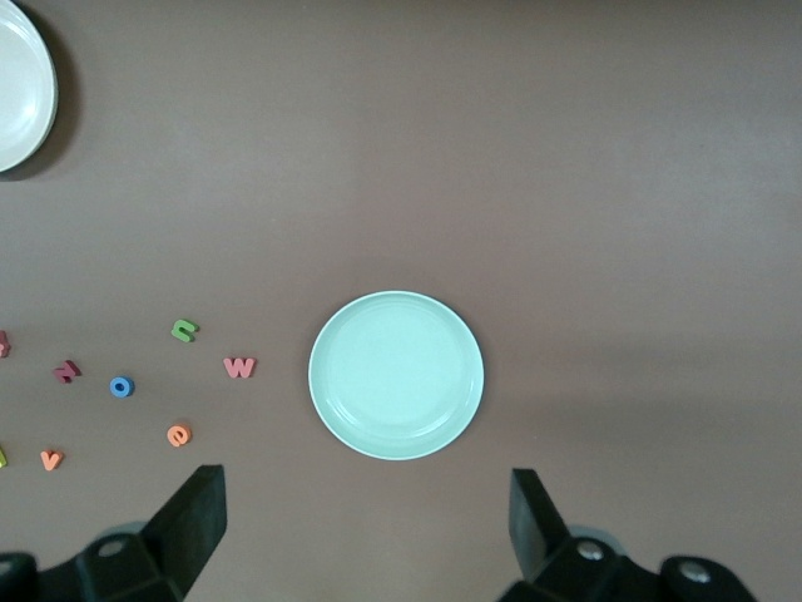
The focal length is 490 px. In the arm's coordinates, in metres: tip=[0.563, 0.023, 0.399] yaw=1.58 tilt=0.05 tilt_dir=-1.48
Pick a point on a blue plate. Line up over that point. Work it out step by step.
Blue plate: at (396, 373)
Where the gripper would land: (409, 314)
Gap right in the picture ≈ -0.016 m
Gap up in the picture ≈ -0.070 m
Picture right, in the arm's axes = (cos(yaw), sin(yaw)) = (cos(1.58), sin(1.58)) = (-0.009, 1.000)
Picture up, in the arm's axes = (-sin(yaw), cos(yaw)) = (-1.000, -0.009)
Move = gap right × picture right + gap up × picture up = -0.016 × (-0.009, 1.000) + (-0.070) × (-1.000, -0.009) = (0.070, -0.015) m
Target = tip + move = (0.563, 0.023) + (0.070, -0.015) = (0.633, 0.008) m
Distance to move = √(0.070² + (-0.015)²) = 0.072 m
Lined up before moving (within 0.02 m)? 0.072 ≥ 0.02, so no
